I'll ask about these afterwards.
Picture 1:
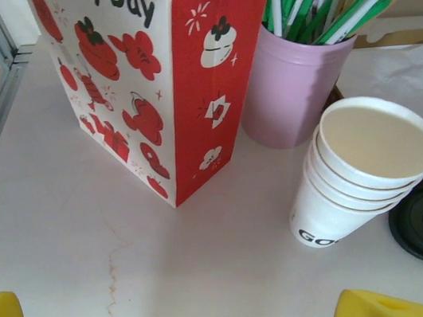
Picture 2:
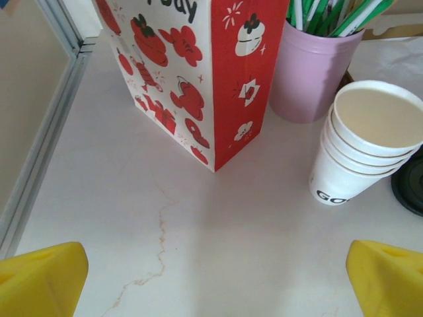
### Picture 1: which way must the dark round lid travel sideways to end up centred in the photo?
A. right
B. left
B

